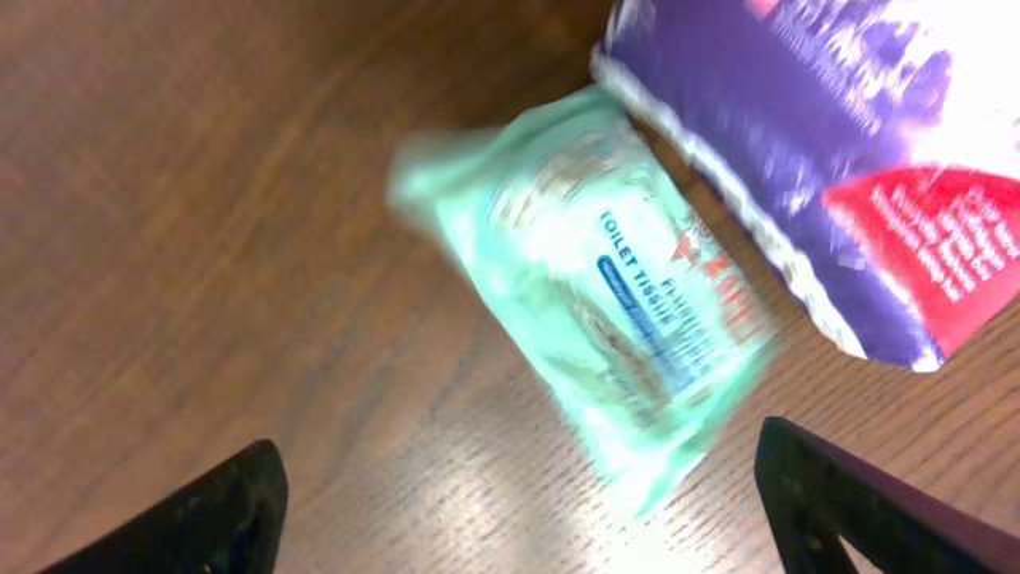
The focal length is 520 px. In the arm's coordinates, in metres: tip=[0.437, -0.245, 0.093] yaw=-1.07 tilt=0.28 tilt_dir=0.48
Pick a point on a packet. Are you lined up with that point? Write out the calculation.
Packet: pixel (544, 198)
Where the gripper would land: (505, 339)
Offset right in the picture ≈ 0.011 m
Offset up in the picture ≈ 0.051 m
Picture right, in the arm's axes = (cos(yaw), sin(yaw)) = (cos(-1.07), sin(-1.07)) = (0.480, -0.877)
Picture up, in the arm's axes = (-sin(yaw), cos(yaw)) = (0.877, 0.480)
Move = offset right × picture right + offset up × picture up = 0.011 × (0.480, -0.877) + 0.051 × (0.877, 0.480) = (0.050, 0.015) m
New position = tip + move = (0.437, -0.245) + (0.050, 0.015) = (0.487, -0.230) m
Length of the move = √(0.050² + 0.015²) = 0.052 m
Lined up (within 0.02 m)? 0.052 ≥ 0.02, so no
